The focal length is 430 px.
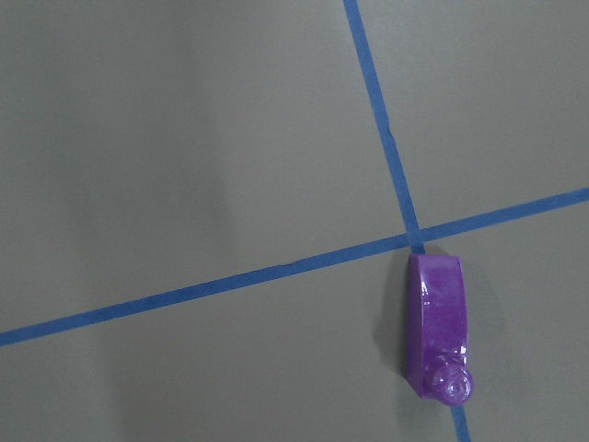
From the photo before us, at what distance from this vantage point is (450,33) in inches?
12.89

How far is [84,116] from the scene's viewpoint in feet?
1.076

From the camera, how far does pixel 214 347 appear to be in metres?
0.323

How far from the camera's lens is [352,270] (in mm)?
324

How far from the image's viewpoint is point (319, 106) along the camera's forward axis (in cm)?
32.7

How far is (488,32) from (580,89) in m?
0.083

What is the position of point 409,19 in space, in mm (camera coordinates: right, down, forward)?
(87, -156, 328)

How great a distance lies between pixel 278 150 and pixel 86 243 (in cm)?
16.3

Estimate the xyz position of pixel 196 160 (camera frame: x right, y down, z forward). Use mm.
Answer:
(-75, -48, 327)

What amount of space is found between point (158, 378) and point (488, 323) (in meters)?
0.252

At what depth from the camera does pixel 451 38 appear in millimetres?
327

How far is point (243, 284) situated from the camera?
0.324 meters

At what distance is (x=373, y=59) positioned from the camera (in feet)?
1.074

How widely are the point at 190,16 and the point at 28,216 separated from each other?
0.648ft

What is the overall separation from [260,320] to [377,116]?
0.179 m

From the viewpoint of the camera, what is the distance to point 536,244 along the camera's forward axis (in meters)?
0.323

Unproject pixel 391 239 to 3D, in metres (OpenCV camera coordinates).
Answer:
(0.073, 0.012, 0.324)

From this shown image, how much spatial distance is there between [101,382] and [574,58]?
0.437 m
